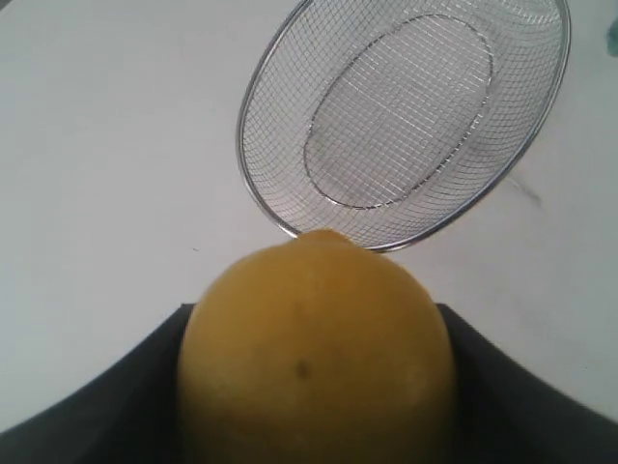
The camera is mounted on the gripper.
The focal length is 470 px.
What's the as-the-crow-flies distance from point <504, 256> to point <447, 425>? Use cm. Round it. 34 centimetres
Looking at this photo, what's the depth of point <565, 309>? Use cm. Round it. 38 centimetres
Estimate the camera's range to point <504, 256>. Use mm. 398 millimetres
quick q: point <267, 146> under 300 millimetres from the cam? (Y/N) N
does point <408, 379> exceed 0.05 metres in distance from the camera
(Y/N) Y
